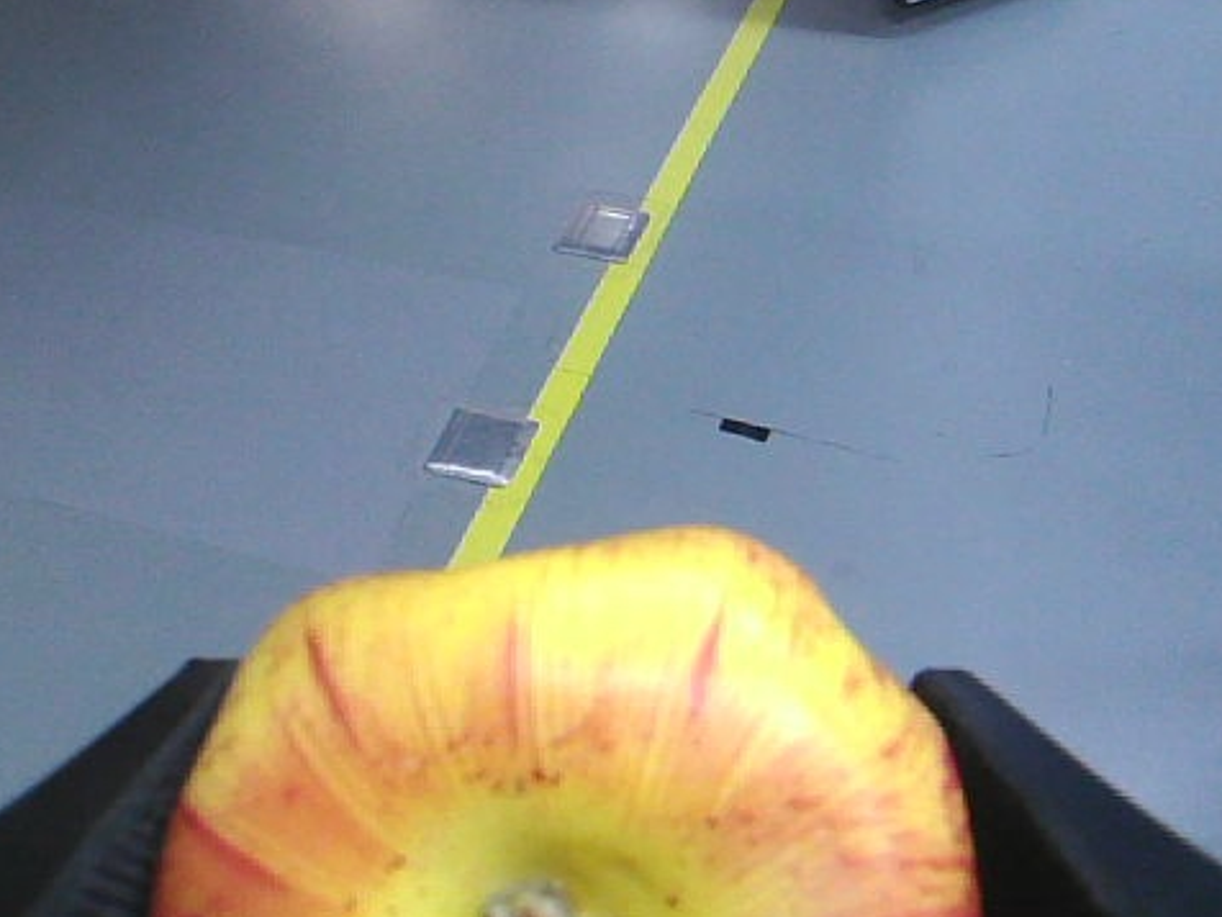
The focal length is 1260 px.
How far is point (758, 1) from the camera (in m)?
2.295
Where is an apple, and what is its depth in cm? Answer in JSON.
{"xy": [584, 820], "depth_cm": 9.5}
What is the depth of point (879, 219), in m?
1.857
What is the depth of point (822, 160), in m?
1.962
